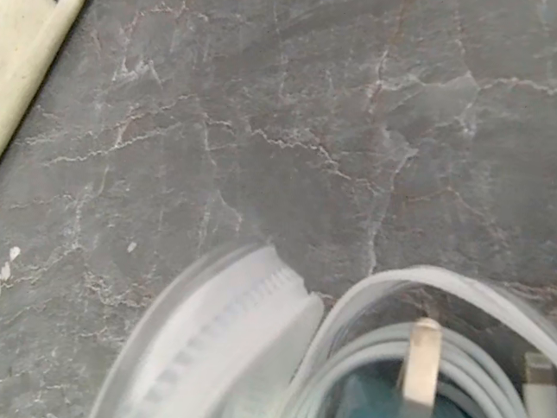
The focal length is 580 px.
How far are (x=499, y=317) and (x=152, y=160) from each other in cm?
15.1

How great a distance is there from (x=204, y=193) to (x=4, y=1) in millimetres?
197

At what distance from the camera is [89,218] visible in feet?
0.833

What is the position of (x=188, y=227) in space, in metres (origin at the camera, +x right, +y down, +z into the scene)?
(-0.031, 0.006, 0.214)

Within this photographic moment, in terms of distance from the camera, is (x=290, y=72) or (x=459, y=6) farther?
(x=290, y=72)

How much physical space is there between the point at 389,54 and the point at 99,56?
0.518 feet

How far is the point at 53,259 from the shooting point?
264mm

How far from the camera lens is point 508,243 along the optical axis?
0.140m

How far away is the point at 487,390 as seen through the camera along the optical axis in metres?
0.128

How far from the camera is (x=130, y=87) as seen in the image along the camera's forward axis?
259mm

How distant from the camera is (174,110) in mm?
236

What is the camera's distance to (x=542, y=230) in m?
0.136

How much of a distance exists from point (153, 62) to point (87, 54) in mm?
53

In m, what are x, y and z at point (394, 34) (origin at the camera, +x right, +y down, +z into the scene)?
(0.036, -0.050, 0.177)

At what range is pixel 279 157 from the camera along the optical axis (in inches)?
7.65

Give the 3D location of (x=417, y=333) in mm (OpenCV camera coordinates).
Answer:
(34, 28, 136)

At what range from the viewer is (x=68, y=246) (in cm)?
26.0

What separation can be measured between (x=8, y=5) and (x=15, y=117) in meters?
0.061

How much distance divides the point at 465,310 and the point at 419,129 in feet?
0.164
